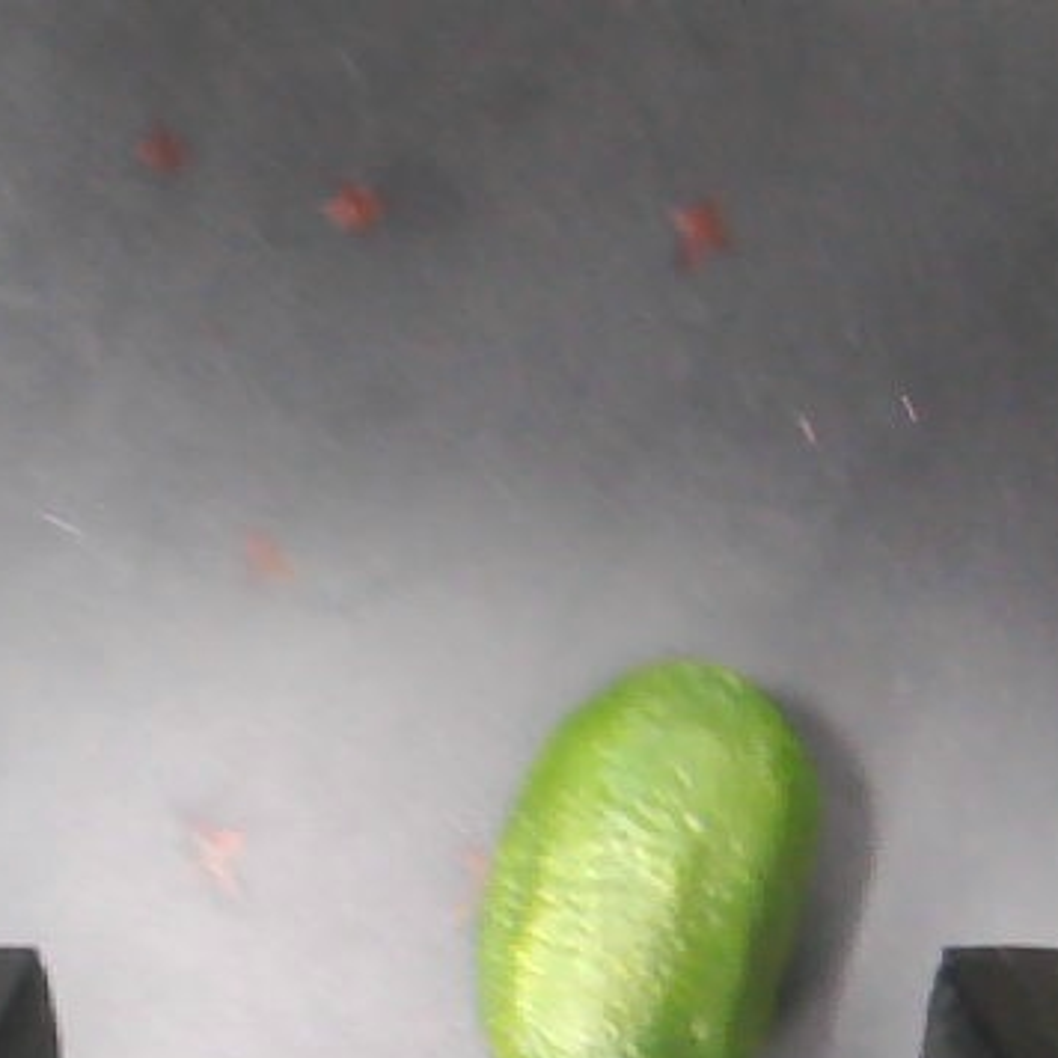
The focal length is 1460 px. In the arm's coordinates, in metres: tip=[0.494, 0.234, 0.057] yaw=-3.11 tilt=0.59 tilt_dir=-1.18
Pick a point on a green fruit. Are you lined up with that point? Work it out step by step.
Green fruit: at (652, 860)
Where the gripper would land: (625, 980)
Error right in the image ≈ 0.005 m
Error up in the image ≈ 0.018 m
Image right, in the arm's axes = (cos(yaw), sin(yaw)) = (cos(-3.11), sin(-3.11)) = (-1.000, -0.032)
Image up, in the arm's axes = (-sin(yaw), cos(yaw)) = (0.032, -1.000)
Move = error right × image right + error up × image up = 0.005 × (-1.000, -0.032) + 0.018 × (0.032, -1.000) = (-0.004, -0.018) m
Target = tip + move = (0.494, 0.234) + (-0.004, -0.018) = (0.490, 0.216) m
Length of the move = √((-0.004)² + (-0.018)²) = 0.018 m
Lined up (within 0.02 m)? 0.018 < 0.02, so yes
